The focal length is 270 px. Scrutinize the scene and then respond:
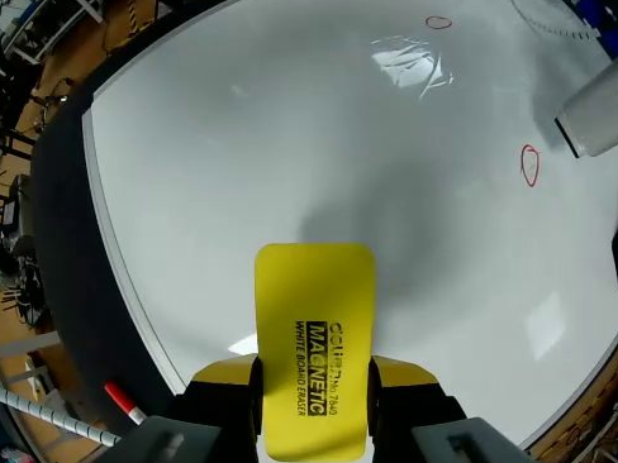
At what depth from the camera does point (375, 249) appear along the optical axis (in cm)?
17.0

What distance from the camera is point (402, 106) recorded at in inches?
7.04

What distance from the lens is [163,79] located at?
0.202m

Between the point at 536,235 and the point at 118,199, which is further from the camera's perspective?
the point at 118,199

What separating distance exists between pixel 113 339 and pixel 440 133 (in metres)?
0.331

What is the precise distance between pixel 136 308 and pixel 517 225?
0.314m

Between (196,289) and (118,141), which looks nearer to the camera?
(196,289)

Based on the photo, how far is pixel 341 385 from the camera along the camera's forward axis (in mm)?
89

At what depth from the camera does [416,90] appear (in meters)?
0.179

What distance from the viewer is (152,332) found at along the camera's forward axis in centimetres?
17.8

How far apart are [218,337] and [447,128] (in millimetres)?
231

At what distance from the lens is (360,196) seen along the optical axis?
0.174m

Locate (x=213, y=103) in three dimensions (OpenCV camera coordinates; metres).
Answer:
(-0.079, -0.106, 0.192)

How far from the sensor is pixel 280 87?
0.618 ft

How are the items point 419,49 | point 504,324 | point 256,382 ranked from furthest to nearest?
point 419,49 → point 504,324 → point 256,382

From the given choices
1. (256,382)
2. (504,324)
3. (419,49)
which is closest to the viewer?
(256,382)

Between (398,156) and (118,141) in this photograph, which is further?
(118,141)

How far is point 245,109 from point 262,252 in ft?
0.464

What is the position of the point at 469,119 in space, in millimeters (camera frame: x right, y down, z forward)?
(128, -92, 174)

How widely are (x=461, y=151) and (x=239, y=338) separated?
0.212m

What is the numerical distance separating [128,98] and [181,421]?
0.289m

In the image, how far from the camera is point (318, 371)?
0.091m

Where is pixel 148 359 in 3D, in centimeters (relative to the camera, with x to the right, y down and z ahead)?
(-13.8, 10.8, 17.9)
